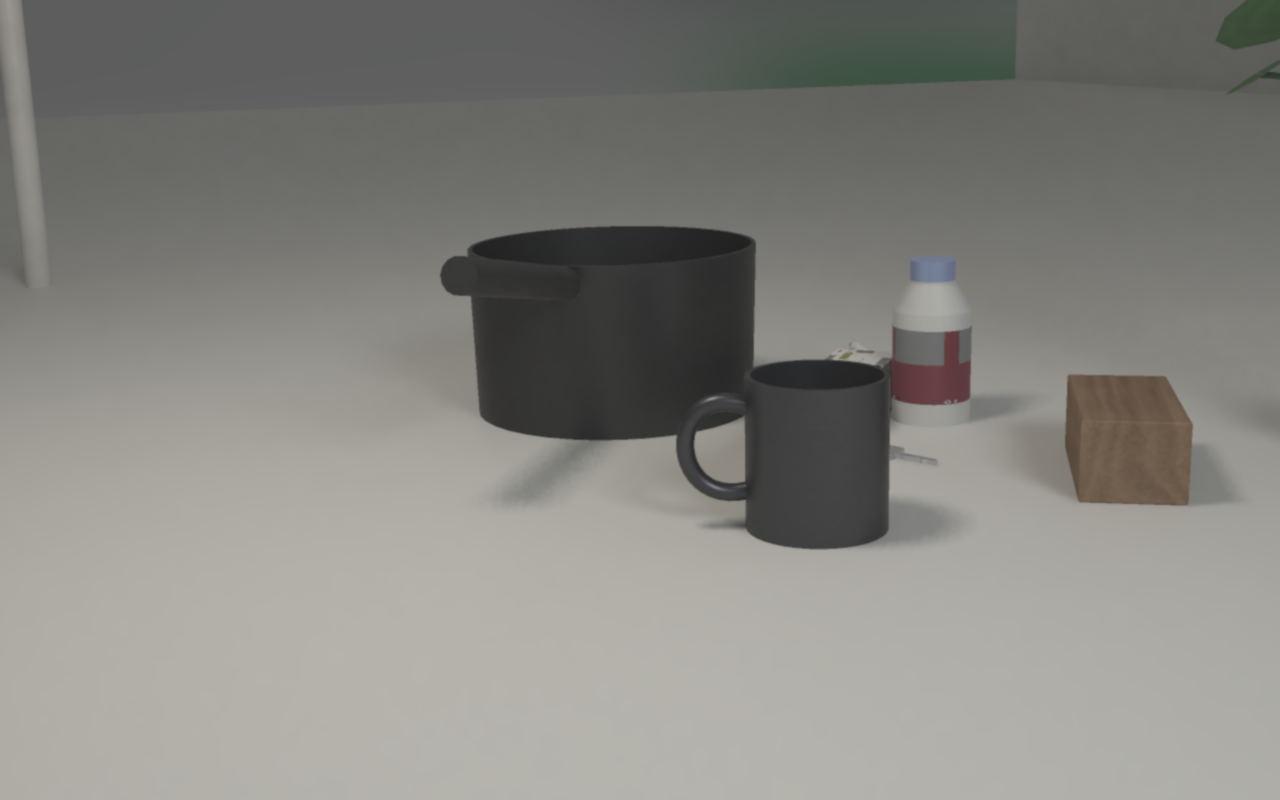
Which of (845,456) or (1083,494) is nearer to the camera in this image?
(845,456)

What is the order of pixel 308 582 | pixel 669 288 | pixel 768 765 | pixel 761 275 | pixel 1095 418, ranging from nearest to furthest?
1. pixel 768 765
2. pixel 308 582
3. pixel 1095 418
4. pixel 669 288
5. pixel 761 275

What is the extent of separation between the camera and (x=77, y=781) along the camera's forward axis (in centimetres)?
59.8

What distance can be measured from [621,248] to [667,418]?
20.8 cm

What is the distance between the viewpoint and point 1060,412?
1103mm

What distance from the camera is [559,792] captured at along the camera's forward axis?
0.580 metres

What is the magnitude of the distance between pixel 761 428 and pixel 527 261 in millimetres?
410

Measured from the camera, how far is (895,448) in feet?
3.308

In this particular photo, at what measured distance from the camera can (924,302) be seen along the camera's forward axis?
1.059 metres

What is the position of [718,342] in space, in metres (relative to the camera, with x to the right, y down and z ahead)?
(0.052, -0.038, 1.073)

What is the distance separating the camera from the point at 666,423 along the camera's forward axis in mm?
1063

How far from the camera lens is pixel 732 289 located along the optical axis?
3.527 feet

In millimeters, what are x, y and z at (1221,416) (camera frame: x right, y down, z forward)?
(387, 11, 1081)

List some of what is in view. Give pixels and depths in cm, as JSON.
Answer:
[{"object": "bottle", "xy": [931, 347], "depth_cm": 106.0}, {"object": "pot", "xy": [607, 327], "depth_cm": 104.0}]

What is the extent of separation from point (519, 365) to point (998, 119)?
3.102 m

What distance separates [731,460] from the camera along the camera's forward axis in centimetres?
100.5

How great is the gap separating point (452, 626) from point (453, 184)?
204.4 centimetres
